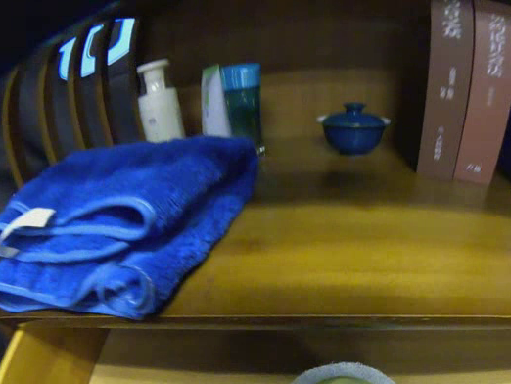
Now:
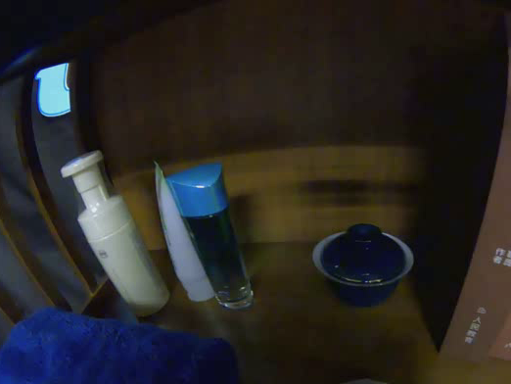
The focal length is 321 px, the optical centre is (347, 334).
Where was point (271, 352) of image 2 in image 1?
[283, 178]
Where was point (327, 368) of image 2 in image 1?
[329, 181]
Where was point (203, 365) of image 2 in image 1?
[241, 148]
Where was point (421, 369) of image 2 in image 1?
[404, 183]
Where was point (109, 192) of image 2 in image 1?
[166, 85]
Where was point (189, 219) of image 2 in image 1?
[228, 92]
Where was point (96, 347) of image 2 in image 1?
[153, 148]
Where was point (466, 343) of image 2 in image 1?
[435, 160]
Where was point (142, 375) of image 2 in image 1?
[196, 147]
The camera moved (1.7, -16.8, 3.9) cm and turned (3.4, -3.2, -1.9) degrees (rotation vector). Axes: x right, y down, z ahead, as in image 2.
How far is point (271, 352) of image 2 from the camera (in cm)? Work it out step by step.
Same point in image 1: (283, 178)
Lens distortion: too large to triangulate
Depth by eye ~ 23.5 cm
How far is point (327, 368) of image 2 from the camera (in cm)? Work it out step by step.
Same point in image 1: (329, 181)
Lens distortion: too large to triangulate
Depth by eye ~ 22.4 cm
